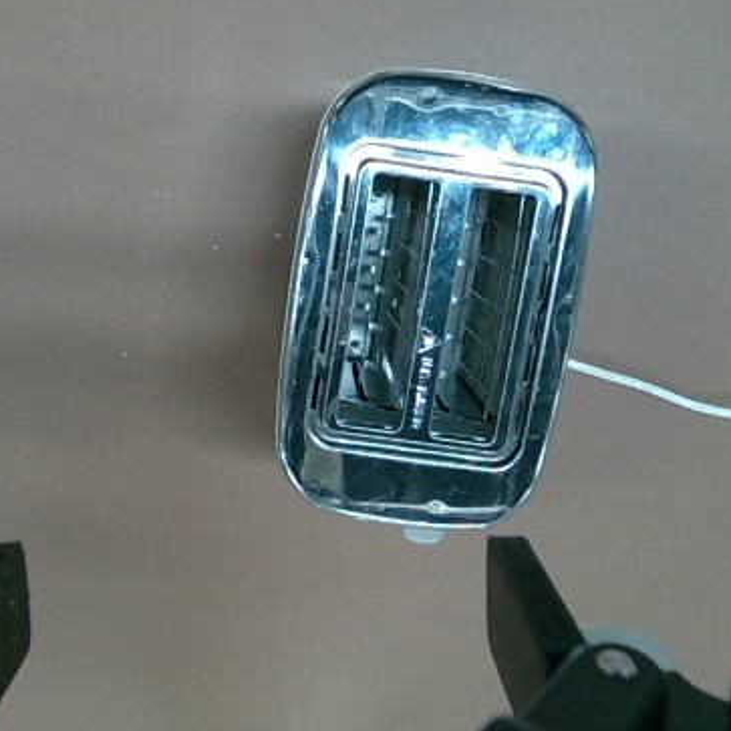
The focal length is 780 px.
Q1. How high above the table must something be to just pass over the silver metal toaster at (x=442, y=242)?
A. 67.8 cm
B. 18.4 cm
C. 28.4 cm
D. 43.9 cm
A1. B. 18.4 cm

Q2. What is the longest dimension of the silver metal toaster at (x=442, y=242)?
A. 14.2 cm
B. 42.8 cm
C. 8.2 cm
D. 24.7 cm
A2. D. 24.7 cm

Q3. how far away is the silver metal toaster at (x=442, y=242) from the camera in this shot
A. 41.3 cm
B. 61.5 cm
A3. A. 41.3 cm

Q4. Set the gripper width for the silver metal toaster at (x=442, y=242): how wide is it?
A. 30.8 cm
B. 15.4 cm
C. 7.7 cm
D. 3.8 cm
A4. B. 15.4 cm

